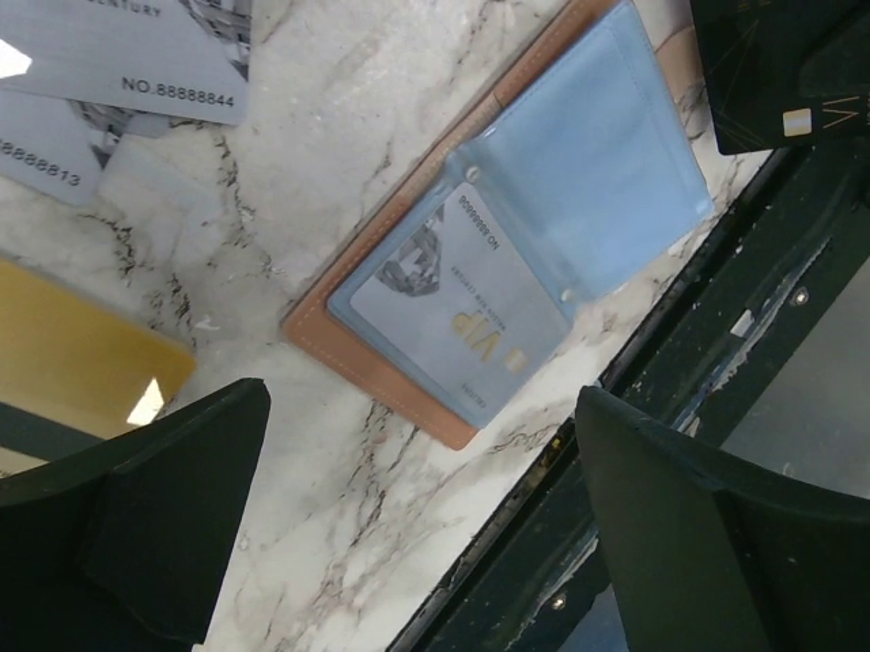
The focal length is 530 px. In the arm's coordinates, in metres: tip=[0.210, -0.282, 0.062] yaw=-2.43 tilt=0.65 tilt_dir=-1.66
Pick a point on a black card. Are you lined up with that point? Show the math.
Black card: at (786, 74)
Going straight down, the gripper lands at: (366, 346)
Offset right in the picture: about 0.150 m
Offset up in the picture: about 0.083 m
Picture right, in the arm's axes = (cos(yaw), sin(yaw)) = (cos(-2.43), sin(-2.43)) = (-0.757, -0.653)
Picture up, in the arm's axes = (-sin(yaw), cos(yaw)) = (0.653, -0.757)
Move = offset right * picture right + offset up * picture up = 0.150 * (-0.757, -0.653) + 0.083 * (0.653, -0.757) = (-0.059, -0.161) m
Target = tip + move = (0.210, -0.282) + (-0.059, -0.161) = (0.151, -0.443) m
Length of the move = sqrt((-0.059)^2 + (-0.161)^2) = 0.171 m
Lined up (within 0.02 m)? 0.171 >= 0.02, so no
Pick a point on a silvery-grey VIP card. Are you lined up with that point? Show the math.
Silvery-grey VIP card: at (59, 143)
Going straight down, the gripper lands at: (366, 346)
Offset right in the picture: about -0.070 m
Offset up in the picture: about 0.069 m
Picture right, in the arm's axes = (cos(yaw), sin(yaw)) = (cos(-2.43), sin(-2.43)) = (-0.757, -0.653)
Picture up, in the arm's axes = (-sin(yaw), cos(yaw)) = (0.653, -0.757)
Move = offset right * picture right + offset up * picture up = -0.070 * (-0.757, -0.653) + 0.069 * (0.653, -0.757) = (0.098, -0.007) m
Target = tip + move = (0.210, -0.282) + (0.098, -0.007) = (0.308, -0.289) m
Length of the move = sqrt(0.098^2 + (-0.007)^2) = 0.098 m
Lined up (within 0.02 m)? 0.098 >= 0.02, so no
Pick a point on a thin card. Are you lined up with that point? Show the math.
Thin card: at (454, 306)
Going straight down, the gripper lands at: (366, 346)
Offset right in the picture: about 0.033 m
Offset up in the picture: about 0.009 m
Picture right, in the arm's axes = (cos(yaw), sin(yaw)) = (cos(-2.43), sin(-2.43)) = (-0.757, -0.653)
Picture up, in the arm's axes = (-sin(yaw), cos(yaw)) = (0.653, -0.757)
Move = offset right * picture right + offset up * picture up = 0.033 * (-0.757, -0.653) + 0.009 * (0.653, -0.757) = (-0.019, -0.028) m
Target = tip + move = (0.210, -0.282) + (-0.019, -0.028) = (0.191, -0.310) m
Length of the move = sqrt((-0.019)^2 + (-0.028)^2) = 0.034 m
Lined up (within 0.02 m)? 0.034 >= 0.02, so no
